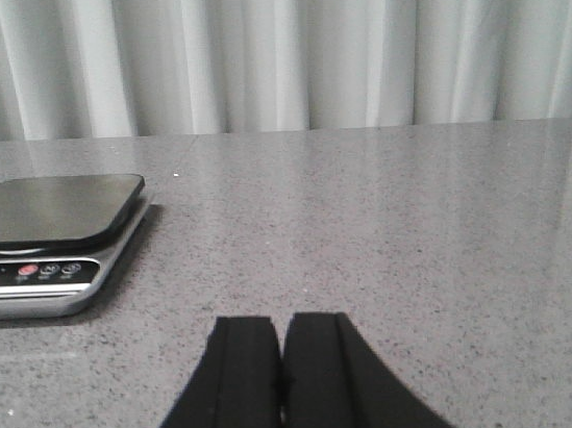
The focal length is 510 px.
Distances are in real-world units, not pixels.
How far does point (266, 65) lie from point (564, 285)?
53.9 cm

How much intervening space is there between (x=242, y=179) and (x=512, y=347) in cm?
35.1

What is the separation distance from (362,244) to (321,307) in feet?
0.318

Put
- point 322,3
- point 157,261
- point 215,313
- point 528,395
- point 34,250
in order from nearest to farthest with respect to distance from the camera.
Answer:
1. point 528,395
2. point 215,313
3. point 34,250
4. point 157,261
5. point 322,3

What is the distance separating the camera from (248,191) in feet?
1.763

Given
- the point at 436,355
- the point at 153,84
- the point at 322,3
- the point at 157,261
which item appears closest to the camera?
the point at 436,355

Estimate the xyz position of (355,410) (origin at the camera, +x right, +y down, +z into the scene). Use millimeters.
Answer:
(11, 31, 81)

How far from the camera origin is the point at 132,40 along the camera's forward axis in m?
0.753

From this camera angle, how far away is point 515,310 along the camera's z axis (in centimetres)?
31.9

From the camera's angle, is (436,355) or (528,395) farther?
(436,355)

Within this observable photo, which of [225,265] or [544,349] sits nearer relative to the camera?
[544,349]

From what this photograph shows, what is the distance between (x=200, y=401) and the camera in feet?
0.267

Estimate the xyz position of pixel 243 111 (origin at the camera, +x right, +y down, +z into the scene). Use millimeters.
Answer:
(-66, -158, 791)

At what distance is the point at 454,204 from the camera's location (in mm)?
480

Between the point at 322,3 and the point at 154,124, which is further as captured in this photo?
the point at 154,124

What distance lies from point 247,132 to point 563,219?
1.543 feet

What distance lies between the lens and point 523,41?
2.479 feet

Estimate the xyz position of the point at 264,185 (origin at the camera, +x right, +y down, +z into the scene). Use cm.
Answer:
(-2.4, -3.0, 55.0)

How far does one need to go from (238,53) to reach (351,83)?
176 millimetres

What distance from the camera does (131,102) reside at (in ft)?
2.547

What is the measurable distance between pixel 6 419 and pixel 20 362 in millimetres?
44

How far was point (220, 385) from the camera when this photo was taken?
85mm

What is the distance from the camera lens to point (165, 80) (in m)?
0.784
